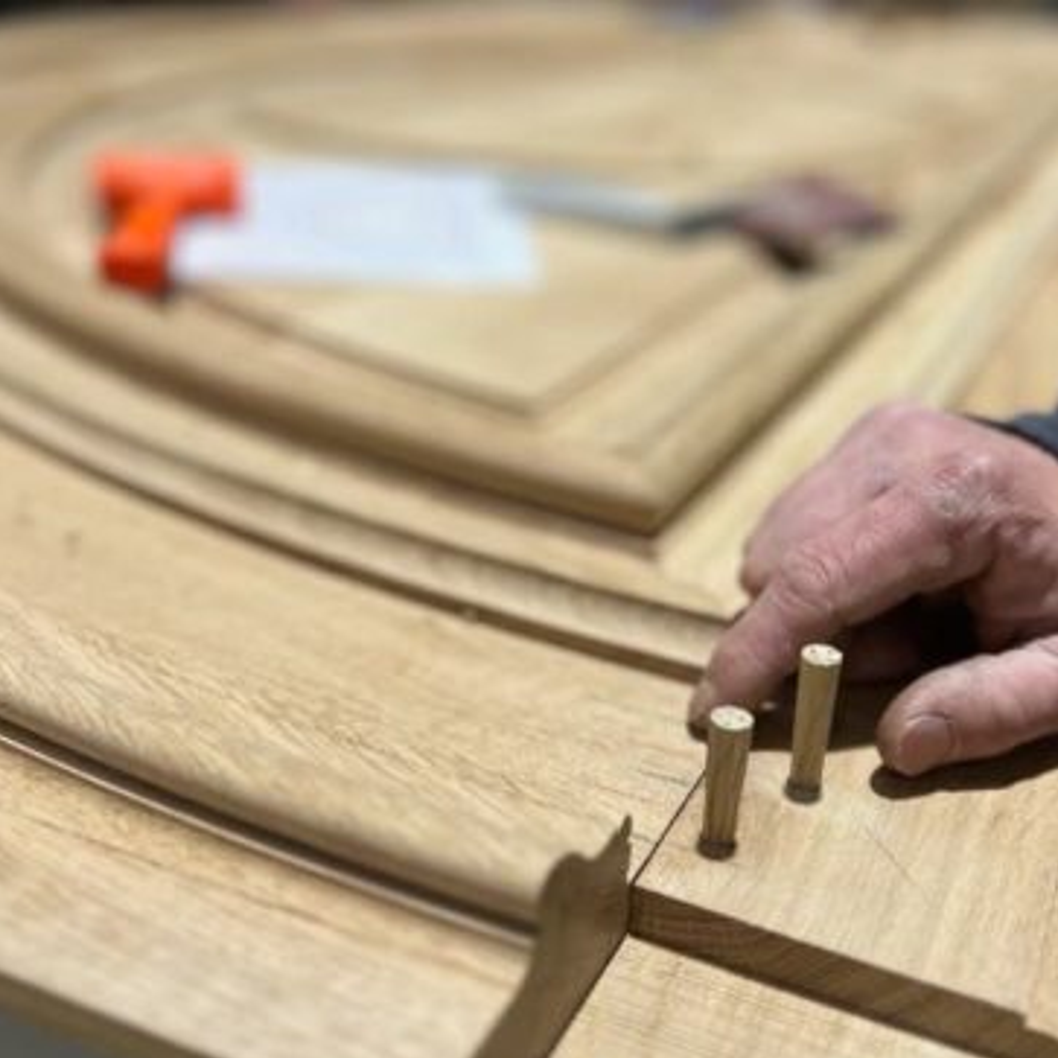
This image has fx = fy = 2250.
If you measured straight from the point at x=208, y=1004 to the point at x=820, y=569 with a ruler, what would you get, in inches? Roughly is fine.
7
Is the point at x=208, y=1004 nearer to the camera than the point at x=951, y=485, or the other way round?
point at x=208, y=1004
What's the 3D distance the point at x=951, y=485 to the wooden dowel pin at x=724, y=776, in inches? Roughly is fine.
4
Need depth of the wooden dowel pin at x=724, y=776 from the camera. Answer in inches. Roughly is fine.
19
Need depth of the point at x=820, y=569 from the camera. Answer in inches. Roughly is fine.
20
